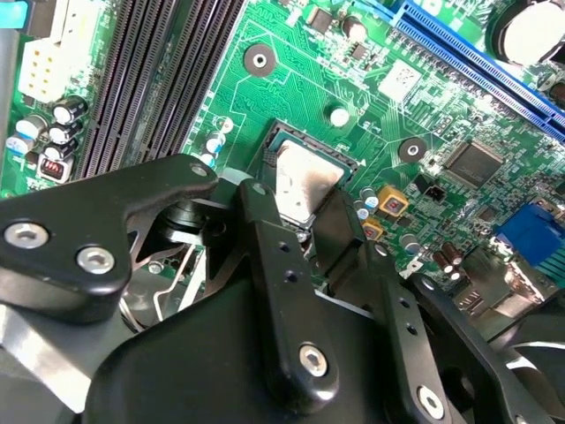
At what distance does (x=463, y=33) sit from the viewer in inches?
4.95

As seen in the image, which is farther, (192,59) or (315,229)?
(315,229)

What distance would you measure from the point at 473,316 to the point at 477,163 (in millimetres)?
90

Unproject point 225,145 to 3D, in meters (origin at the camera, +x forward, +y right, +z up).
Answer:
(0.150, -0.024, 0.028)

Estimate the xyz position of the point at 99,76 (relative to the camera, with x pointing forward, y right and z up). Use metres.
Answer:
(0.132, -0.070, 0.051)

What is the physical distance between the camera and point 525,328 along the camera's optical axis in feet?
0.445

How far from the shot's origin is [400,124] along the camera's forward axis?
5.72 inches

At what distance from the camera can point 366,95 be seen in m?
0.138

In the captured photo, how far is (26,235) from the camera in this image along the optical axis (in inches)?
2.41

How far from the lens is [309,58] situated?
131mm

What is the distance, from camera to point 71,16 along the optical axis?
0.116 m

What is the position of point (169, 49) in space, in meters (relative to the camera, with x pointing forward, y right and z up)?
(0.128, -0.041, 0.059)

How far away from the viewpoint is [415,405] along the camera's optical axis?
0.213 ft

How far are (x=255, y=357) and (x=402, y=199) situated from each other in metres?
0.112

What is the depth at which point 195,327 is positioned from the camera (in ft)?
0.218

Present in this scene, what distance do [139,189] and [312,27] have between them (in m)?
0.084

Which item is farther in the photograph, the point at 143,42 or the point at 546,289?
the point at 546,289

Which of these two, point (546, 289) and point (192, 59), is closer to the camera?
point (192, 59)

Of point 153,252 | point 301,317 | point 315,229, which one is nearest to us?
point 301,317

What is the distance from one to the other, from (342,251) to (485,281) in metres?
0.091

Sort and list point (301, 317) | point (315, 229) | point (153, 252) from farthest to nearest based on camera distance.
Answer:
1. point (315, 229)
2. point (153, 252)
3. point (301, 317)

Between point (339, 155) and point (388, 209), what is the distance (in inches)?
1.38

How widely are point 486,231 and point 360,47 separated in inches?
4.51
